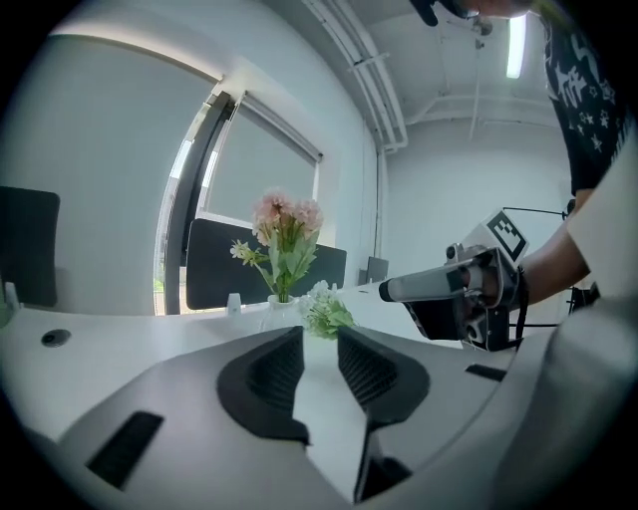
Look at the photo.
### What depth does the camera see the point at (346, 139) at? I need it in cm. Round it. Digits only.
108

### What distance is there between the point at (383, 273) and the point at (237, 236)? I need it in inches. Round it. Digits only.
65

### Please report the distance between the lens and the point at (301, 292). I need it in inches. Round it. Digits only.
25

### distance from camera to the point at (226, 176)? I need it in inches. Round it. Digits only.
22

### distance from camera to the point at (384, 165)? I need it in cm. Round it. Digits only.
192

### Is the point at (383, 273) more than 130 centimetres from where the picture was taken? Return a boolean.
True

